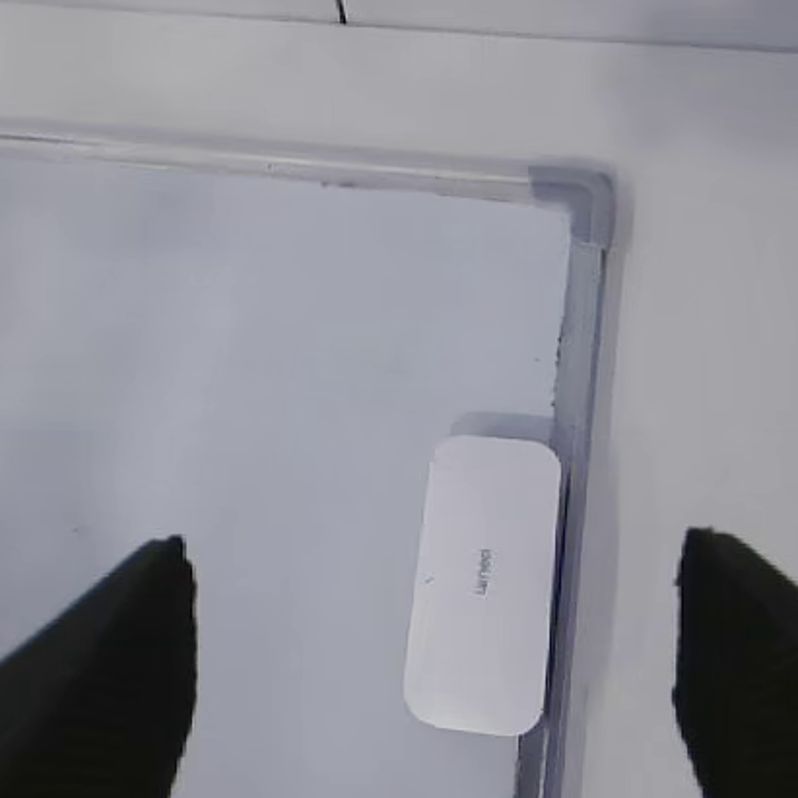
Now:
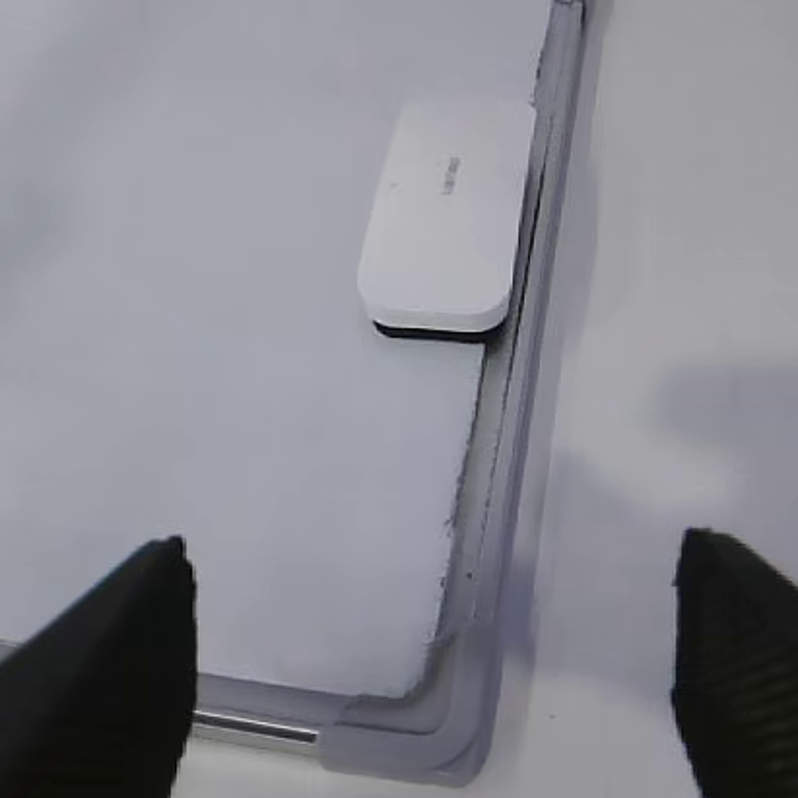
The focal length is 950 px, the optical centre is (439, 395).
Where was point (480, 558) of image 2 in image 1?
out of view
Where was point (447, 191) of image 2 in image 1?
[480, 592]
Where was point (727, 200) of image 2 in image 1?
[739, 530]
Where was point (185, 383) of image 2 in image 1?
[260, 773]
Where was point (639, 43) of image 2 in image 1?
[659, 301]
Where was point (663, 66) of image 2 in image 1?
[682, 338]
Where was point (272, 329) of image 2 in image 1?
[330, 706]
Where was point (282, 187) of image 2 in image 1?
[321, 516]
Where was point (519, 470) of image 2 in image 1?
out of view
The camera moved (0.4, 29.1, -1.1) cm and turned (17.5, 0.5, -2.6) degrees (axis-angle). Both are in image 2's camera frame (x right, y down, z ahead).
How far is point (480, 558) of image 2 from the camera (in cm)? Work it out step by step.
In image 1: out of view, so can't triangulate
Depth by eye ~ 31.5 cm
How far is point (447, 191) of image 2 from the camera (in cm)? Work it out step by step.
In image 1: (480, 592)
Lens distortion: small
Without the rotation = (480, 592) rotated by (-17.5, -0.5, 2.6) degrees = (459, 928)
Parallax in y = 928 - 191 = 737 px
Pixels from centre = 928 - 395 = 533 px
Depth = (focal length * move down - pixels from centre * move ahead) / parallax = (950 * 29.1 - 533 * (-1.1)) / 737 = (27645 - (-586.3)) / 737 = 28231.3 / 737 = 38.3 cm
